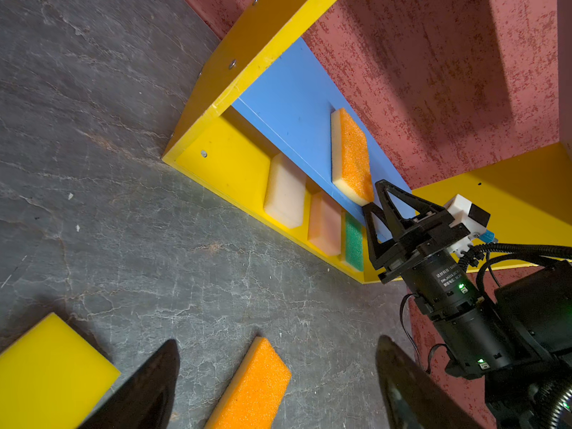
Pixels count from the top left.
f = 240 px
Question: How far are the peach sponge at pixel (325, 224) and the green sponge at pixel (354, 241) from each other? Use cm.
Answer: Somewhere around 12.5 cm.

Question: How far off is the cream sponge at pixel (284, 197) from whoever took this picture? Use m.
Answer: 0.397 m.

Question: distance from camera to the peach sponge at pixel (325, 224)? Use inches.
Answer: 18.3 in from the camera.

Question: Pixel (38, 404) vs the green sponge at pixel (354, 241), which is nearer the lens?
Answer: The nearer one is pixel (38, 404).

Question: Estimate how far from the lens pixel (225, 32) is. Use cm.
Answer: 45.7 cm.

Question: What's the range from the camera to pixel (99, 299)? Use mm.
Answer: Its depth is about 217 mm.

